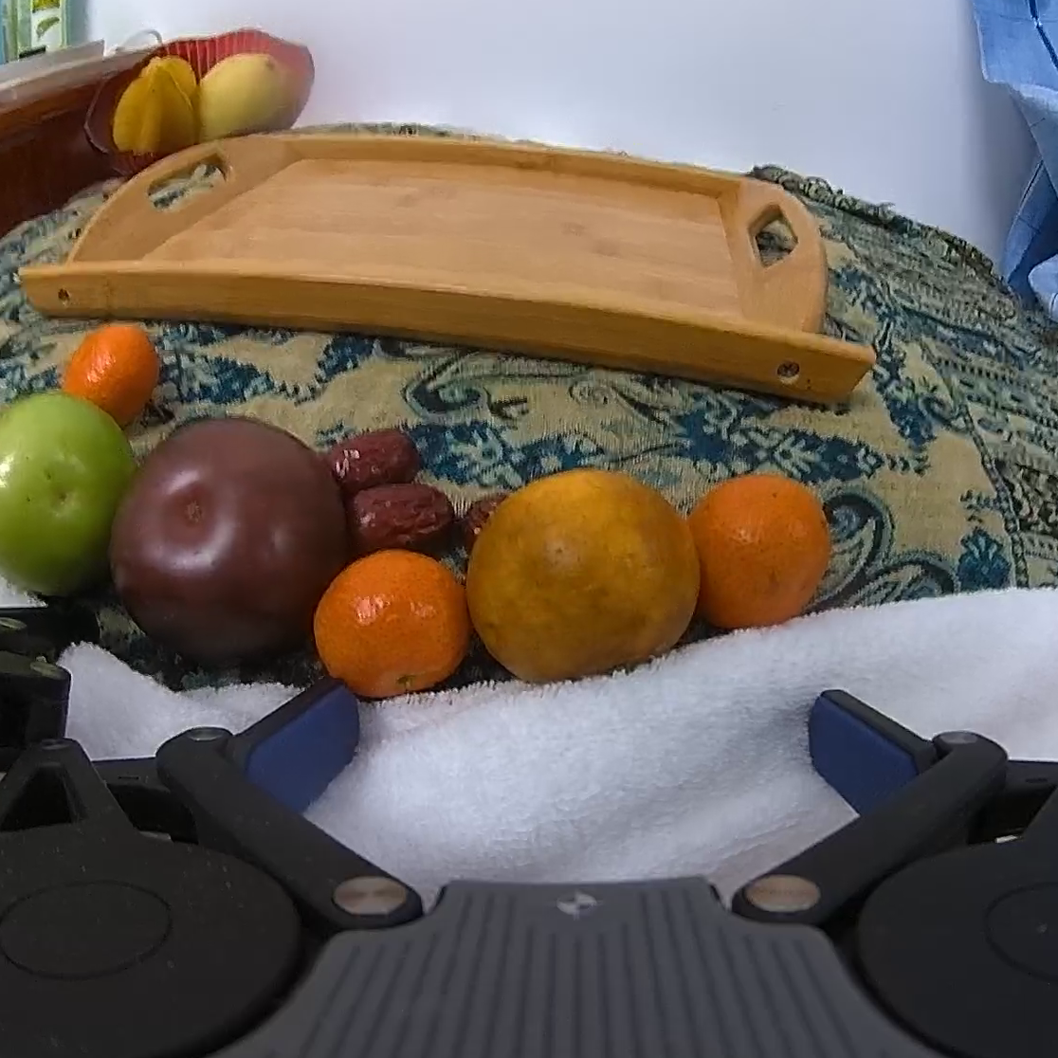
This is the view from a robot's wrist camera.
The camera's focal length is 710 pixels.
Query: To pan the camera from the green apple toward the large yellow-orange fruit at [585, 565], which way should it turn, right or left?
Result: right
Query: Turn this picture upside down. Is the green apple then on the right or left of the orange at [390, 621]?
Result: right
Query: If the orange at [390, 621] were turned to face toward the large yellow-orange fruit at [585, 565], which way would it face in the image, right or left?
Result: right
